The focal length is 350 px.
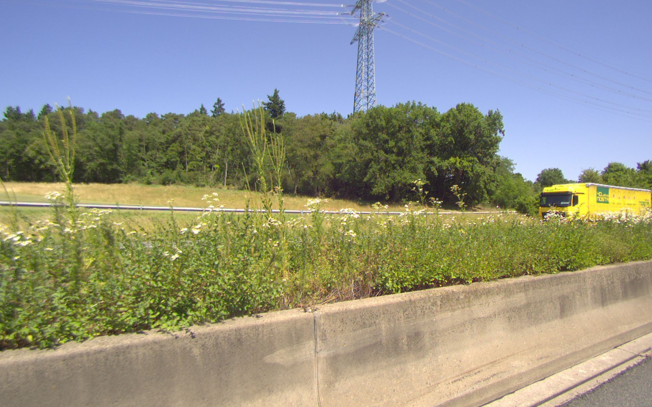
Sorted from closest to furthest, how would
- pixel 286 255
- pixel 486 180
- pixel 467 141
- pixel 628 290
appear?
1. pixel 286 255
2. pixel 628 290
3. pixel 486 180
4. pixel 467 141

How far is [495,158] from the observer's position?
65302mm

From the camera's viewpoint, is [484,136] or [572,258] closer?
[572,258]

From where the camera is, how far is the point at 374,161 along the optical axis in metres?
58.1

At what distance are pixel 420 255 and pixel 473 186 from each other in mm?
64863

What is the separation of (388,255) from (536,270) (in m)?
1.94

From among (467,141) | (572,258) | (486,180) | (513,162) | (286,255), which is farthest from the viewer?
(513,162)

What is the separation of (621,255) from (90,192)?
274ft

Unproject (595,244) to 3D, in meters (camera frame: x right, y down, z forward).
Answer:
(3.58, 0.52, 4.58)

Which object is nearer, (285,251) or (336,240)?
(336,240)

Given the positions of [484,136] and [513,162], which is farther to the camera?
[513,162]

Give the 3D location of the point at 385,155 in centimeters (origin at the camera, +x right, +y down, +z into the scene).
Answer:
(1000, -765, 5818)

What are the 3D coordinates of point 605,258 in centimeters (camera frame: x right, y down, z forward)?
(383, 73, 474)

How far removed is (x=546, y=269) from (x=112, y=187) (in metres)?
86.7

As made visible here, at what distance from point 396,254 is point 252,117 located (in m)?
1.76

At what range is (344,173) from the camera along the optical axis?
70.4m

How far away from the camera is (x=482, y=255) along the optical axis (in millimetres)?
3524

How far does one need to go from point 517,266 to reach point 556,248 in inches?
35.7

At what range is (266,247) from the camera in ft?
8.89

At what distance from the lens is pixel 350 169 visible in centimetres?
6476

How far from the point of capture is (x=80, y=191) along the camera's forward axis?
73.0 metres

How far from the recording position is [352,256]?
13.6 ft

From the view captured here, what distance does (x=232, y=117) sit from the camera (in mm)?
3185
